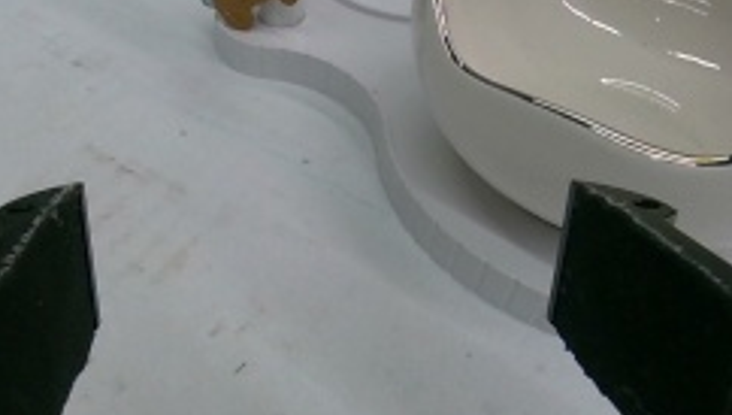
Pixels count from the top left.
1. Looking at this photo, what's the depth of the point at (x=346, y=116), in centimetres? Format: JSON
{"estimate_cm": 26.3}
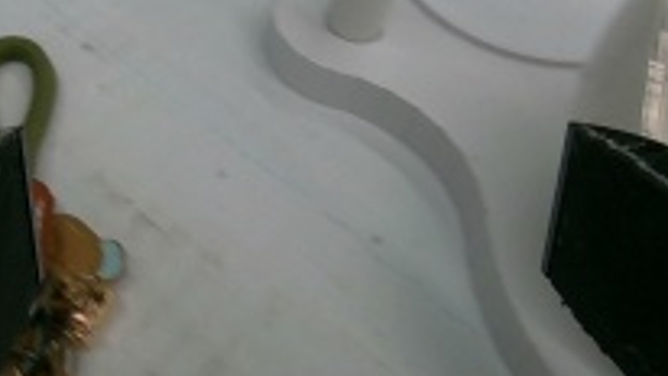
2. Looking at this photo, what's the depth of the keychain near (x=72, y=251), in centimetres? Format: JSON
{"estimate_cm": 17.3}
